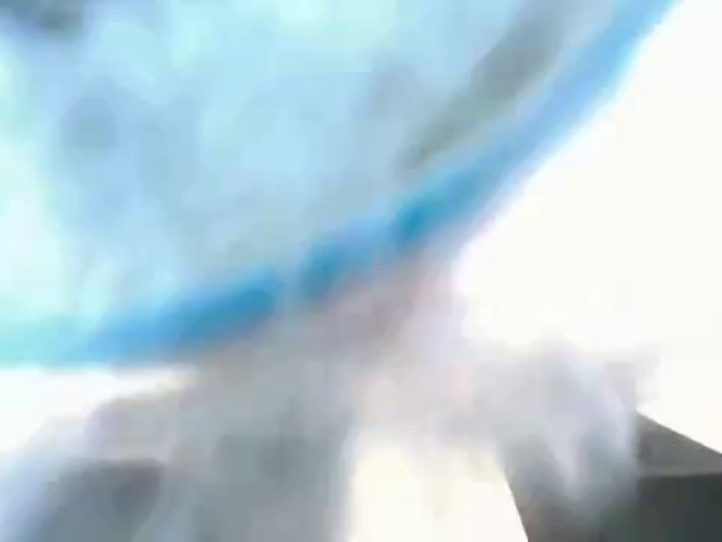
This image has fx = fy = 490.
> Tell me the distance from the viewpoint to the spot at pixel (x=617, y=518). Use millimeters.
57 mm
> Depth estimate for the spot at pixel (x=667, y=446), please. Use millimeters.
60 mm
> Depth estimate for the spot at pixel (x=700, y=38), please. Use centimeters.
13.1 cm
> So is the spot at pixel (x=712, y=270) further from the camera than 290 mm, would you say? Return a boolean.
False
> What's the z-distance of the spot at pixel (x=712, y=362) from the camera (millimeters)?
122 mm
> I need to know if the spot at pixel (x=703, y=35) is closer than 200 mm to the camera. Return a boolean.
True
